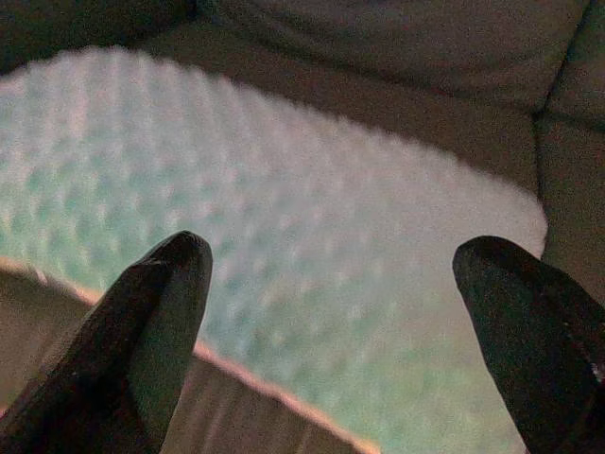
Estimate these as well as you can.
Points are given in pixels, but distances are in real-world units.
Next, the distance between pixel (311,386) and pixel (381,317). 0.044 meters
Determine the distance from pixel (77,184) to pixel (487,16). 0.442 meters
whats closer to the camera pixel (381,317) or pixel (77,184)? pixel (381,317)
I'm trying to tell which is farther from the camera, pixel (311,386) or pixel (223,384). pixel (223,384)
